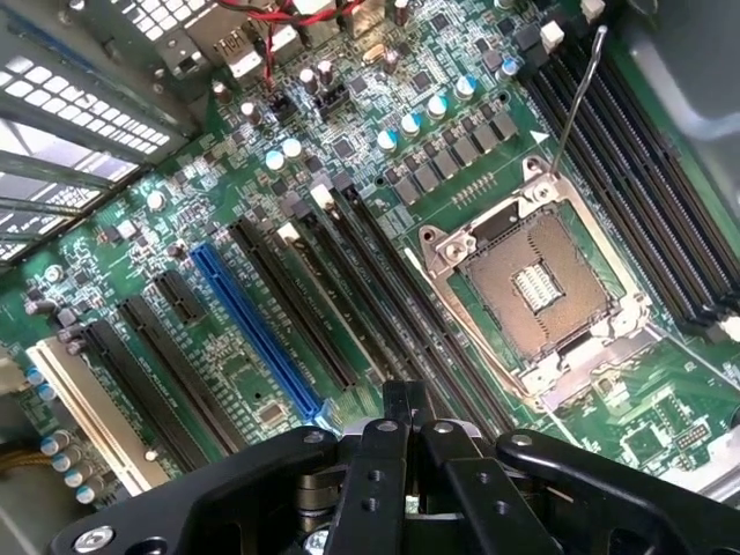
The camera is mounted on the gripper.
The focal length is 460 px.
Given the spot at pixel <21, 28> and the spot at pixel <712, 47>, the farther one from the lens is the spot at pixel <712, 47>.
The spot at pixel <417, 377> is at a depth of 207 millimeters.
Along the camera's viewing axis, the spot at pixel <208, 105> is 203 millimeters out.
In this image, the depth of the spot at pixel <161, 414> is roughly 205 millimeters.
As the crow flies, the spot at pixel <498, 495> to the spot at pixel <712, 47> is 186 millimeters.
The spot at pixel <498, 495> has a depth from the camera of 82 millimeters.
